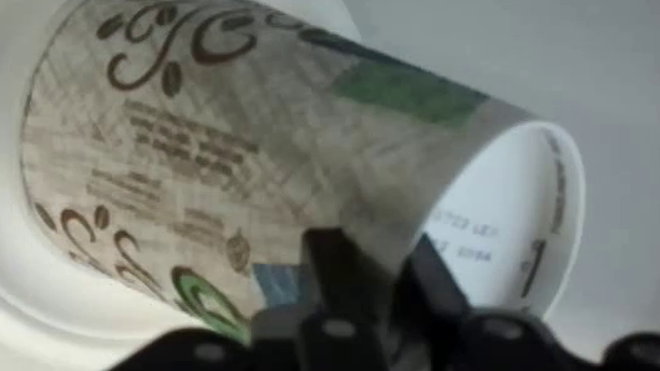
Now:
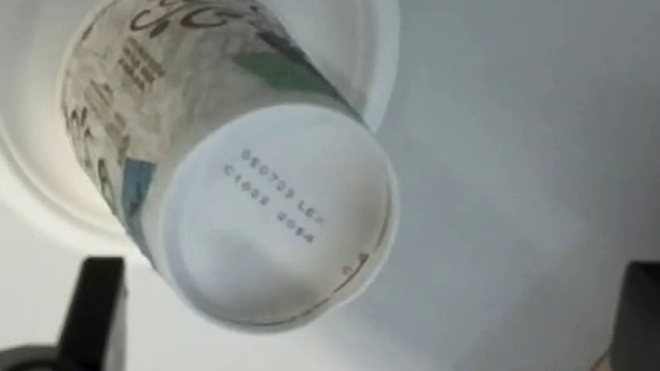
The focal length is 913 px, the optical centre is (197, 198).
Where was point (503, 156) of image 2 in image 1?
[621, 78]
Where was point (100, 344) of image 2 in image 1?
on the gripper
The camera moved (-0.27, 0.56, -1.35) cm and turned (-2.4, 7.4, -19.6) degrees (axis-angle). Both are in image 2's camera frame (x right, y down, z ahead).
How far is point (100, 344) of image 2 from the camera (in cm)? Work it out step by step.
Same point in image 1: it moves with the camera, so can't triangulate
Depth ≈ 12.7 cm
